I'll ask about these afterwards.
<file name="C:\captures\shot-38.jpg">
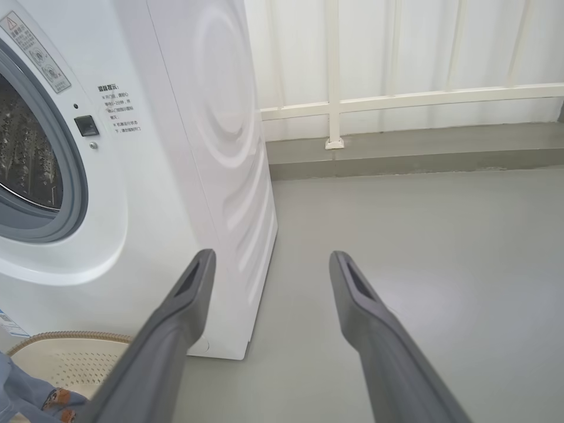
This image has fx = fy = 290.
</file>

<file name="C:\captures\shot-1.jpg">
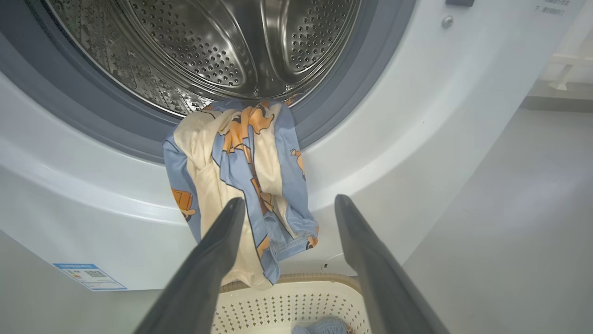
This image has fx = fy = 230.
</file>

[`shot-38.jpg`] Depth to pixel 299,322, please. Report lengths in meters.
0.570
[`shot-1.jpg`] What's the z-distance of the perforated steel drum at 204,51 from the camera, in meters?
0.447
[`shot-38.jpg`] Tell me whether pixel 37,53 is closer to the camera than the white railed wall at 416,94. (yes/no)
yes
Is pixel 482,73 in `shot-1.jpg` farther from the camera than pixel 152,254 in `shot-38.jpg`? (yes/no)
no
